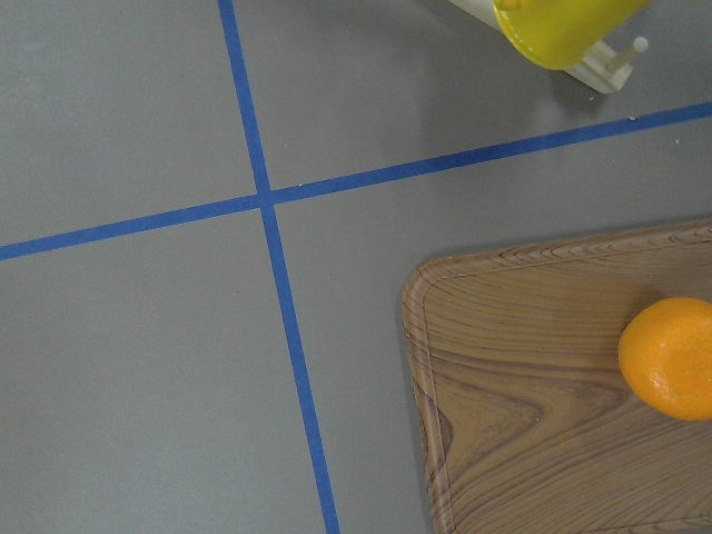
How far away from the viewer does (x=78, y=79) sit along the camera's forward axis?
1.226 feet

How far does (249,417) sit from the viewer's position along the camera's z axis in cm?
38.1

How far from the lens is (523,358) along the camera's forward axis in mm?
359

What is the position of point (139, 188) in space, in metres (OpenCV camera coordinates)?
(-0.157, -0.059, 0.376)

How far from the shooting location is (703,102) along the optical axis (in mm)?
362

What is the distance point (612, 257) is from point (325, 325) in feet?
0.674

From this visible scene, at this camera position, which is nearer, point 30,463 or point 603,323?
point 603,323

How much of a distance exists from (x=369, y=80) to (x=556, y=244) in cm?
17.5

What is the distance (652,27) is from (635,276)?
0.577 ft

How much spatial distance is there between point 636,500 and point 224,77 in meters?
0.418

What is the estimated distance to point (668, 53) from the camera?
0.361m

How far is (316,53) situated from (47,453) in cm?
35.6

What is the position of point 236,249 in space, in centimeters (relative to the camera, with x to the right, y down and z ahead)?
(-8.7, -1.4, 37.6)

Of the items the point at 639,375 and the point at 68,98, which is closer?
the point at 639,375

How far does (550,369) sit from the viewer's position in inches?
14.12

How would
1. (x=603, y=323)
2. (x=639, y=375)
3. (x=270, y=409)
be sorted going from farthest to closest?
1. (x=270, y=409)
2. (x=603, y=323)
3. (x=639, y=375)

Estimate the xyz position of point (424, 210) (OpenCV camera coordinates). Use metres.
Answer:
(0.049, -0.042, 0.371)

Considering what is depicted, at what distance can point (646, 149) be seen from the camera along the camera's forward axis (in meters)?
0.365

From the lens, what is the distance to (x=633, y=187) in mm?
366

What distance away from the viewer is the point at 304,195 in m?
0.373

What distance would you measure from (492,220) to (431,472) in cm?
18.4

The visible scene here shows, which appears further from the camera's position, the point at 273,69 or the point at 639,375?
the point at 273,69

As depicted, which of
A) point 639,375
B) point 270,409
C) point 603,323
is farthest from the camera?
point 270,409
